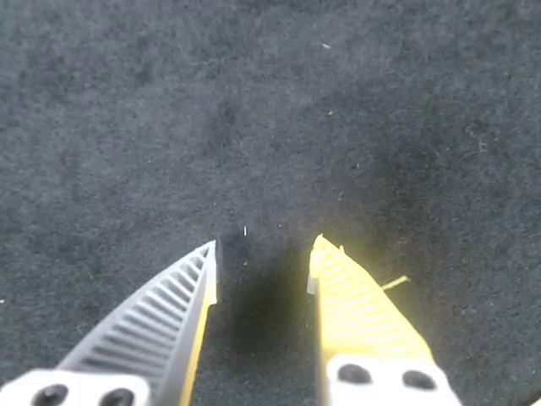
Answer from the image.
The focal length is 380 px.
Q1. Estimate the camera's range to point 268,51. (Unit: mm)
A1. 115 mm

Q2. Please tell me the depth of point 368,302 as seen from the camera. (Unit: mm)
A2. 98 mm

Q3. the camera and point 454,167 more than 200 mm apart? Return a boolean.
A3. False

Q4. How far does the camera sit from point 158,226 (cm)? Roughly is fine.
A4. 13 cm

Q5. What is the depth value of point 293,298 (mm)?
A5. 140 mm

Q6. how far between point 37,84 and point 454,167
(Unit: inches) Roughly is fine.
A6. 5 in

